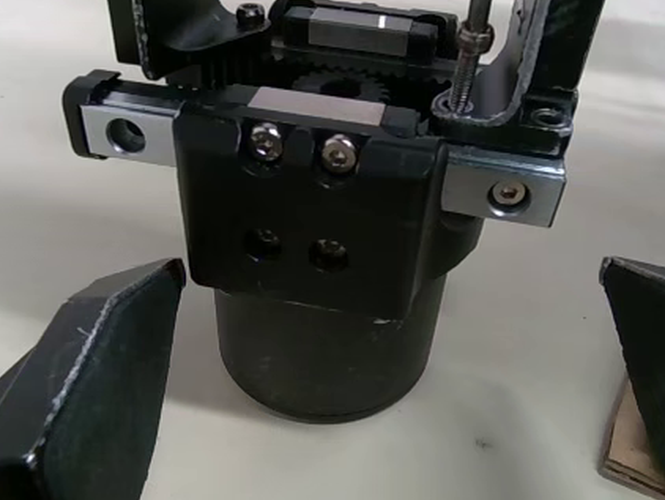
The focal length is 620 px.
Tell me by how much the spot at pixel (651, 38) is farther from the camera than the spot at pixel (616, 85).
45 millimetres

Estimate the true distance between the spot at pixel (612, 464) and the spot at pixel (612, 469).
1 millimetre

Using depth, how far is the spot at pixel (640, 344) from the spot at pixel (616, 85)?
191 millimetres

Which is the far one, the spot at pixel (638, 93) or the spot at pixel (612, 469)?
The spot at pixel (638, 93)

